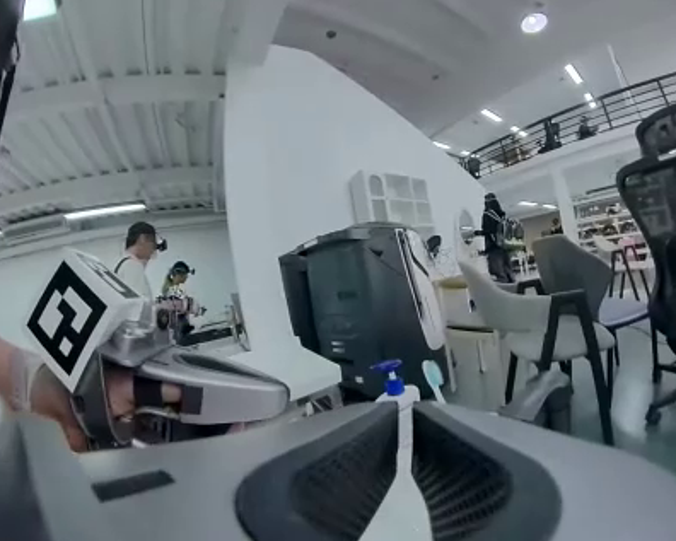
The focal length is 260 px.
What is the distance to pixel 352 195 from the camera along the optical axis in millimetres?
2822

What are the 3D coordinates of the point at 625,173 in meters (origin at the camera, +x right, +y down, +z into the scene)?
(0.924, -0.350, 0.490)

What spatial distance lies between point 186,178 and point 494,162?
6.367 meters

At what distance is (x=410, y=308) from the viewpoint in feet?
4.403

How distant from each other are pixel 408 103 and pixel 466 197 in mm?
3407

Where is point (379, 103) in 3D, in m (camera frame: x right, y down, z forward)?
(0.483, -2.361, 3.263)

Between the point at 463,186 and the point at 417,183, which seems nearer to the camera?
the point at 417,183

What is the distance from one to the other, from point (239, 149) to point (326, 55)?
4.815 metres

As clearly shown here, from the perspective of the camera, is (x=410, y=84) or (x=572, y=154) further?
(x=410, y=84)

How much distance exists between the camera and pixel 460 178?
3742mm

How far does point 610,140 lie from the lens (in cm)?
270.2

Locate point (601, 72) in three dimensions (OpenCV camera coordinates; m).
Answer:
(4.860, -4.159, 2.629)

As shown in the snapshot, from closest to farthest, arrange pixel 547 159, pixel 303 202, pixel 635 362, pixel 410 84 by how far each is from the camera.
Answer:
pixel 635 362 → pixel 303 202 → pixel 547 159 → pixel 410 84

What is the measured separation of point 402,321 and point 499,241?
2.413 metres

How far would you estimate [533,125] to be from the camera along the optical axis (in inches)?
165.46

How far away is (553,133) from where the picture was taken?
3877mm

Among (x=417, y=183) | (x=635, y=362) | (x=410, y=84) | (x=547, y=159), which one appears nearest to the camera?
(x=635, y=362)

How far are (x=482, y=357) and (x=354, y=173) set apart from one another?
2332mm

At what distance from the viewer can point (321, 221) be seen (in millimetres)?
2613

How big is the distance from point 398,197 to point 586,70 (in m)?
5.355

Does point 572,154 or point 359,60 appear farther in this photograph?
point 359,60

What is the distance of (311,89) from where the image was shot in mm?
2809

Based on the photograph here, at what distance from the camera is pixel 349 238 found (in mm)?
1266
